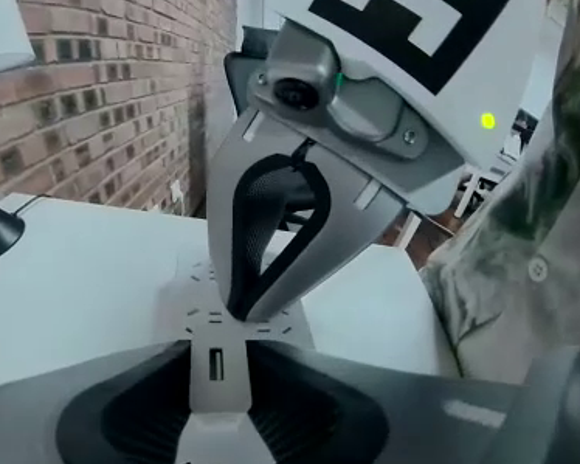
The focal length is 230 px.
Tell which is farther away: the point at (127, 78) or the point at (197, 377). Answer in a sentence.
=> Looking at the point at (127, 78) and the point at (197, 377), the one further back is the point at (127, 78).
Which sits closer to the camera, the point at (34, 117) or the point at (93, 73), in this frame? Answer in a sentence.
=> Between the point at (34, 117) and the point at (93, 73), the one closer to the camera is the point at (34, 117).
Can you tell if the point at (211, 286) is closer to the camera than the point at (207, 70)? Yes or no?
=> Yes
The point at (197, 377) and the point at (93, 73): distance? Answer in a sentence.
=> Taking depth into account, the point at (197, 377) and the point at (93, 73) are 63.9 cm apart.
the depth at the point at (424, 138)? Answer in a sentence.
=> The distance from the camera to the point at (424, 138) is 8.3 cm.
